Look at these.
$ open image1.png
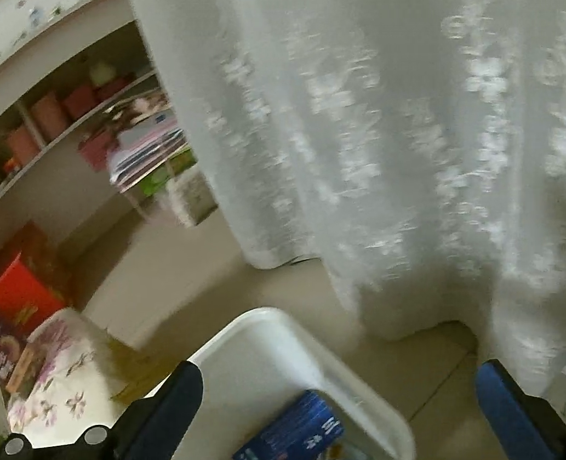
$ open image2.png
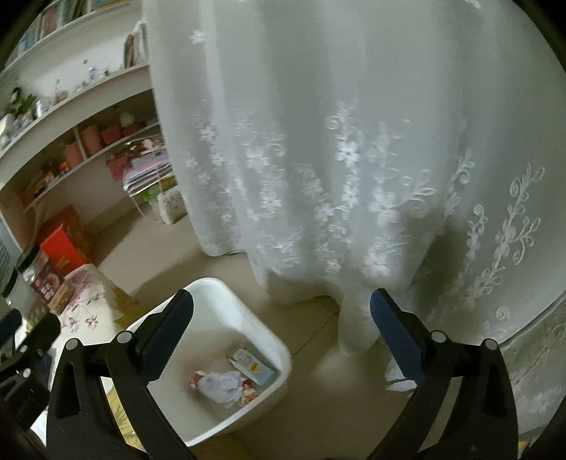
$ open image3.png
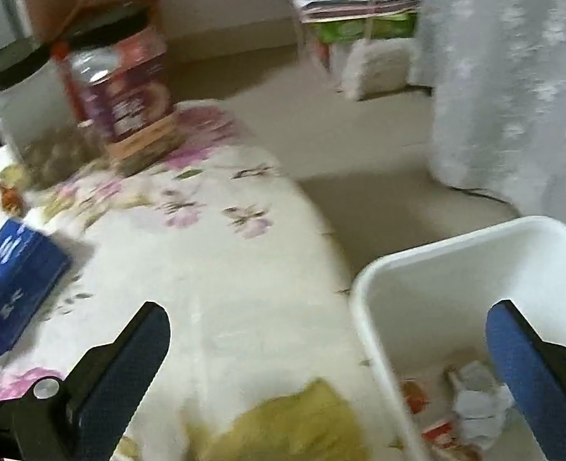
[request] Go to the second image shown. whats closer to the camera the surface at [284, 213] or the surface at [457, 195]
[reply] the surface at [457, 195]
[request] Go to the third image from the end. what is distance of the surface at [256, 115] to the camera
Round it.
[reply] 0.50 metres
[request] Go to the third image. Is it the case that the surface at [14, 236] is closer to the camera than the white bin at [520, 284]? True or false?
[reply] true
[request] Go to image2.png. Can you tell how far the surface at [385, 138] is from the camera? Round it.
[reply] 0.15 metres
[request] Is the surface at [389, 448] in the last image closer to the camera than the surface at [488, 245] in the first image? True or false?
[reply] true
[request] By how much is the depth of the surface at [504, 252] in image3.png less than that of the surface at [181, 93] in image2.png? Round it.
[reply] 0.06 metres
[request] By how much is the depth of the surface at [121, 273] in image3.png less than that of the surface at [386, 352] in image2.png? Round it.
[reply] 0.12 metres
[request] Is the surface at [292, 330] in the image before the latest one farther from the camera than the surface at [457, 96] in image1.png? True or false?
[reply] true
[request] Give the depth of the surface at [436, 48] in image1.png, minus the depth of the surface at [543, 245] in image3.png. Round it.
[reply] -0.09 metres
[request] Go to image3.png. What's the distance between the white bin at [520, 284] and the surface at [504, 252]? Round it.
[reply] 0.07 metres
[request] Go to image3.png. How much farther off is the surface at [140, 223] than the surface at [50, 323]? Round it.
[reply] 0.07 metres
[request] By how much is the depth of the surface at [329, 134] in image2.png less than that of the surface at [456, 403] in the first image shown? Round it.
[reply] 0.12 metres
